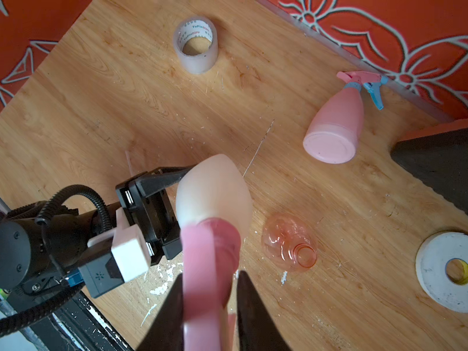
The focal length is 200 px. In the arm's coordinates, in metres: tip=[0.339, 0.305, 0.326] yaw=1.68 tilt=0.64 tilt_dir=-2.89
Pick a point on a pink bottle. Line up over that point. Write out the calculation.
Pink bottle: pixel (333, 127)
Spot straight below the gripper: (214, 283)
Offset right in the picture ~ 0.170 m
Offset up in the picture ~ 0.152 m
Picture right, in the arm's axes = (cos(yaw), sin(yaw)) = (cos(1.68), sin(1.68)) = (-0.109, 0.994)
Picture up, in the arm's axes = (-sin(yaw), cos(yaw)) = (-0.994, -0.109)
Move = offset right * picture right + offset up * picture up = 0.170 * (-0.109, 0.994) + 0.152 * (-0.994, -0.109) = (-0.170, 0.152) m
New position = tip + move = (0.339, 0.305) + (-0.170, 0.152) = (0.169, 0.457) m
Distance to move = sqrt((-0.170)**2 + 0.152**2) = 0.228 m
Lined up already (within 0.02 m)? 0.228 >= 0.02, so no
